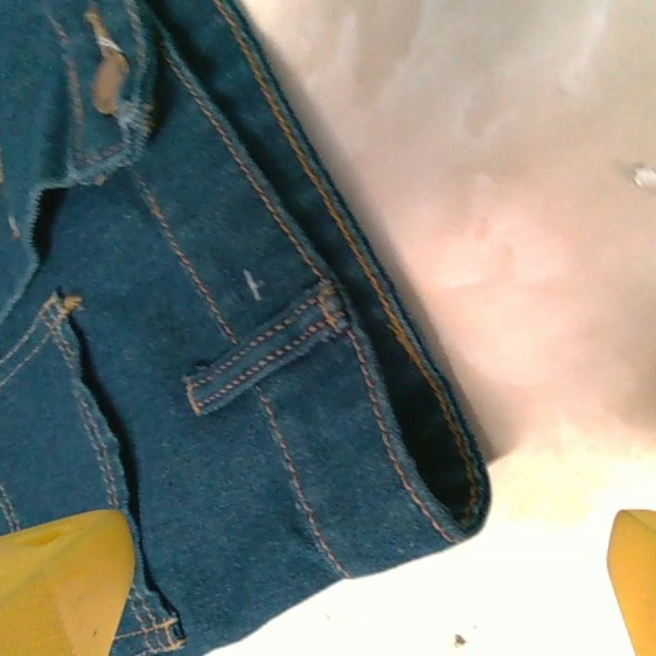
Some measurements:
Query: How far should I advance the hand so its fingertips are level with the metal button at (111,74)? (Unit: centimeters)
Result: 9.3 cm
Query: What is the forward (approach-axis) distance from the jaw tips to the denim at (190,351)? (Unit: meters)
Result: 0.078 m
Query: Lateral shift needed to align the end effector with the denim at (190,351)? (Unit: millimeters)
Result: 55 mm to the left
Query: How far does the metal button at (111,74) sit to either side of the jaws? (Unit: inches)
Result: 2.8 in to the left
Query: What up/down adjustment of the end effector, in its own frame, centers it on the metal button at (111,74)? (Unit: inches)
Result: 2.9 in up
